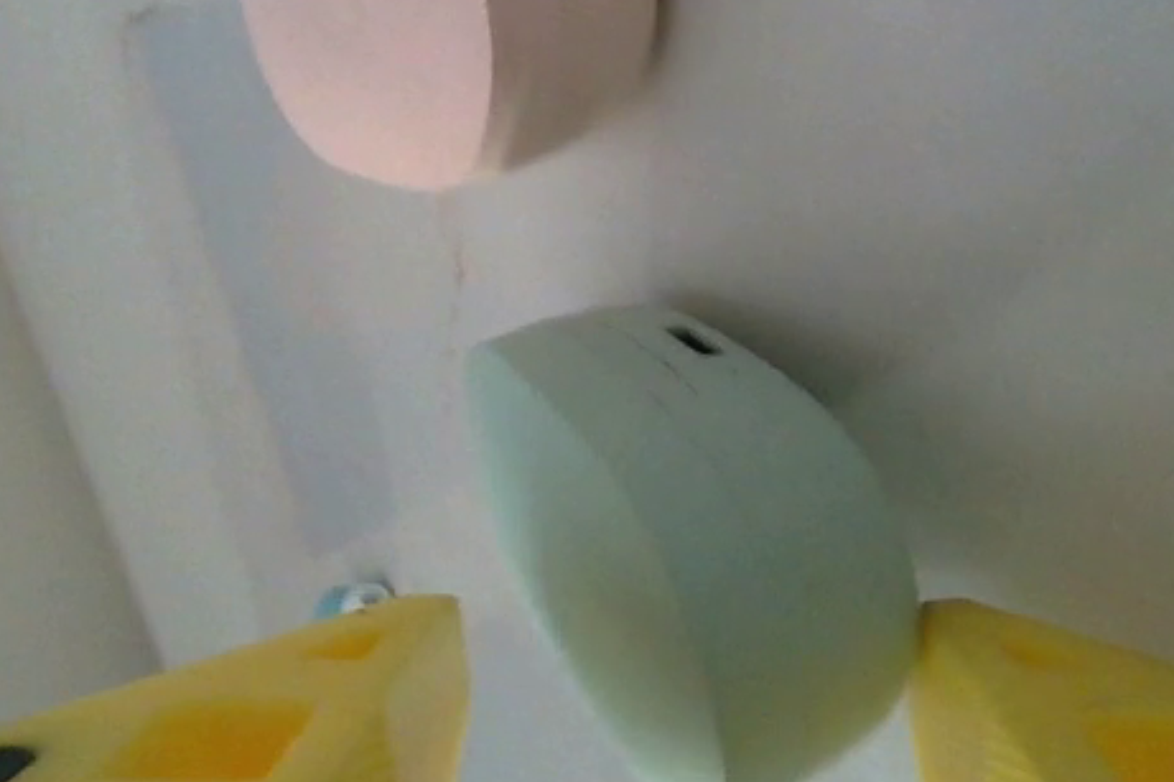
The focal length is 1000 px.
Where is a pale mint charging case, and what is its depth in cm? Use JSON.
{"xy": [699, 536], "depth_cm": 7.9}
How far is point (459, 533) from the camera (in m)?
0.194
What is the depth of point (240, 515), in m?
0.332
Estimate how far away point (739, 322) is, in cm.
11.3
